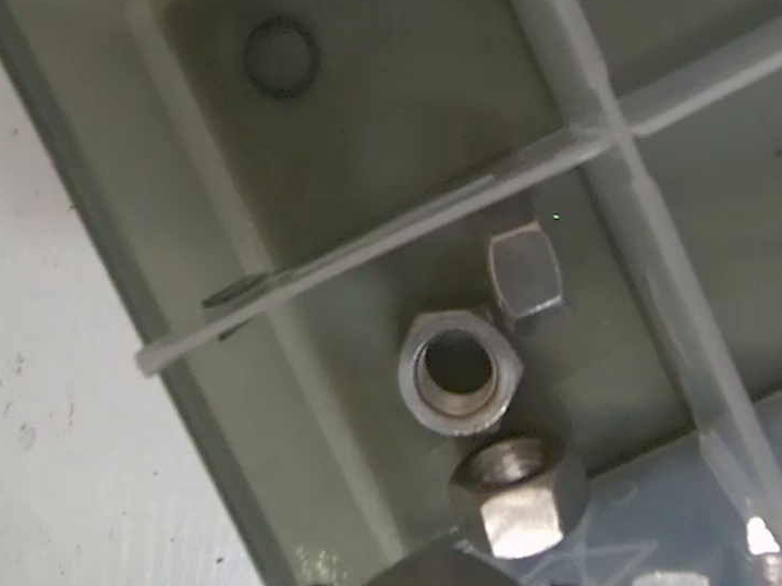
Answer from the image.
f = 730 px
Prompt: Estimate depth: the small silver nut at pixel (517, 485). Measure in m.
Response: 0.133 metres

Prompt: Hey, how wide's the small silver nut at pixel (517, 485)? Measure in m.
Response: 0.026 metres

